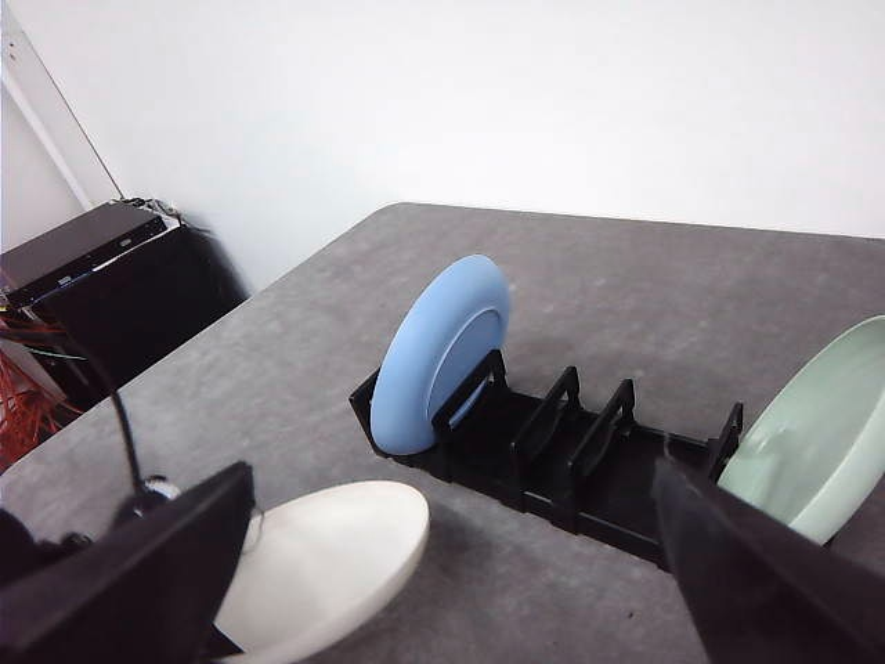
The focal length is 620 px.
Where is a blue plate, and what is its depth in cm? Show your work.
Pixel: (436, 354)
Endpoints: (373, 446), (498, 267)
Size in the image = sqrt((498 - 373)^2 + (446 - 267)^2) = 218 px
Actual size: about 19.0 cm
Depth = focal length * actual size / size in the image = 620 * 19.0 / 218 = 54.0 cm
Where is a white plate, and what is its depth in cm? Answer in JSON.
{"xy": [325, 567], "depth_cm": 42.6}
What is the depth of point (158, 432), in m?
0.782
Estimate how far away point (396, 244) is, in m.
1.034
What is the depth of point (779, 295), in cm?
66.4
